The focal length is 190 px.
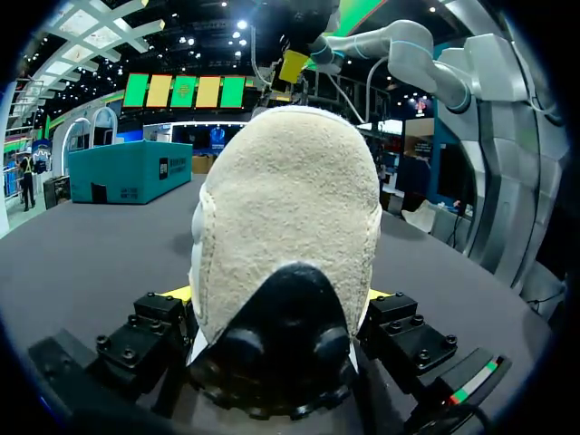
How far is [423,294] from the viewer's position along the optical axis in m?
0.147

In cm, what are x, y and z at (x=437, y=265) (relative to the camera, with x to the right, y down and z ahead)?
(21.8, 7.0, 20.2)

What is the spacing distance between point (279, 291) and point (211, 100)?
19.274 ft

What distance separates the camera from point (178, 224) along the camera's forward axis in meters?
0.269

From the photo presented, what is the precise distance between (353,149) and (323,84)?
100.50 inches

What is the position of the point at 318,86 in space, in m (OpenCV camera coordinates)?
(0.431, -1.625, 1.966)

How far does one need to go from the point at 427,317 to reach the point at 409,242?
19.2 centimetres

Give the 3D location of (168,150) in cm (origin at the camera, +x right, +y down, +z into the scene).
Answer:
(-31.2, -17.8, 42.8)

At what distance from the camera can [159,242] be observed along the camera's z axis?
205 mm

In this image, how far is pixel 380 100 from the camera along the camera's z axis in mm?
2116

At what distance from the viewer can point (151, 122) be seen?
4242 millimetres

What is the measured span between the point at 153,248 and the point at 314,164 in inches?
8.54

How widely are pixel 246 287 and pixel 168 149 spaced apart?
520 millimetres

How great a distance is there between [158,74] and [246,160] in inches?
264.17

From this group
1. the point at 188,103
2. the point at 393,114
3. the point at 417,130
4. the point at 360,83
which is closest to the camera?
the point at 360,83

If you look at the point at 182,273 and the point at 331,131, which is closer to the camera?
the point at 331,131

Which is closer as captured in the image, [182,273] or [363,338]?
[363,338]

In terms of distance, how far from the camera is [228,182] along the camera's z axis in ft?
0.200

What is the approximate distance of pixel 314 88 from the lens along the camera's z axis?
1949mm

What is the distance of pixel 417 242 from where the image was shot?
0.922ft

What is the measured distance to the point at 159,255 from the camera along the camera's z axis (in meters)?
0.180

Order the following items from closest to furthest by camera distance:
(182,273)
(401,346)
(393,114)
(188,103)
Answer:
(401,346) < (182,273) < (393,114) < (188,103)

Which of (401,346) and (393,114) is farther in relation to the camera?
(393,114)
